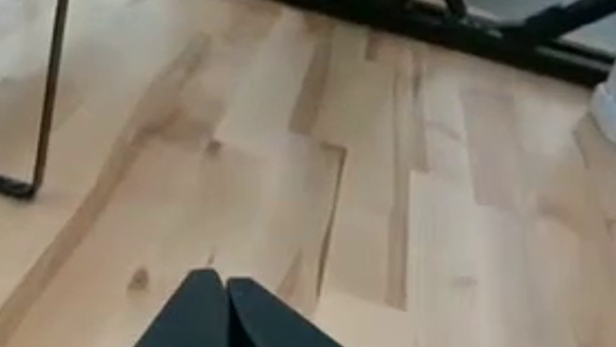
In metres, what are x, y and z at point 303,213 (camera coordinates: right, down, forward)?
(-0.005, 0.025, 0.463)

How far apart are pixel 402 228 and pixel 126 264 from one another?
202 mm

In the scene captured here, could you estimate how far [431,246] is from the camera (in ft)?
1.574

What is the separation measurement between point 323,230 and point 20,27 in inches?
12.20

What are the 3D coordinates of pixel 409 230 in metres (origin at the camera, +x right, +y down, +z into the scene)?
(0.063, 0.037, 0.486)

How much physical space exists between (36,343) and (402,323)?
20.4 cm

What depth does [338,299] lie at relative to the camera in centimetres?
40.5

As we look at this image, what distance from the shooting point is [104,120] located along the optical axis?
0.478 m

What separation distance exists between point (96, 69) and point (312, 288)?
0.260 metres

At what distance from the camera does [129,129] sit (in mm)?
479

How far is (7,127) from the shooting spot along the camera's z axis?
0.443 metres

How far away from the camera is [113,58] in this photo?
1.851 feet

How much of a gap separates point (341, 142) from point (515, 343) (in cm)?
20.0

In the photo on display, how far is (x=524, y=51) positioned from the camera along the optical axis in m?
0.854

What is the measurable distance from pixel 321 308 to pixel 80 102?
230mm

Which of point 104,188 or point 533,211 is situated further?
point 533,211

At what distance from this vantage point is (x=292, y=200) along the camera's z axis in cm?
47.1

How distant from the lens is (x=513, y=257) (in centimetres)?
49.9

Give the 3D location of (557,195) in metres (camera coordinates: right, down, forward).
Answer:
(0.184, 0.017, 0.587)
